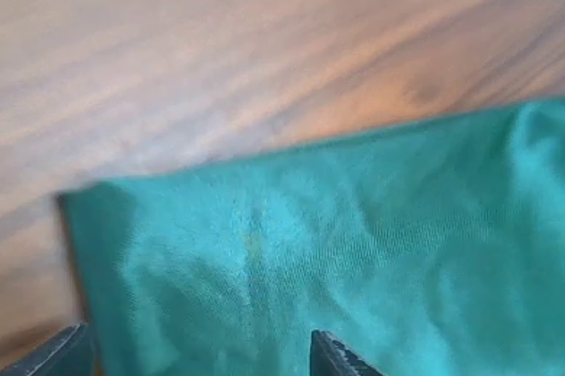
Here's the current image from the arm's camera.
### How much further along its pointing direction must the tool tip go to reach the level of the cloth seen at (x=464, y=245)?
approximately 7.5 cm

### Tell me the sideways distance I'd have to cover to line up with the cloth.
right: 10.5 cm

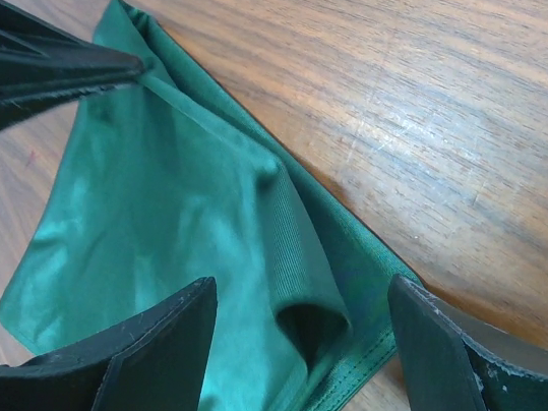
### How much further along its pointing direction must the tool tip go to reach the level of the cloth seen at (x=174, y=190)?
approximately 7.8 cm

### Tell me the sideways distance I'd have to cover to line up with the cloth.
left: 7.1 cm

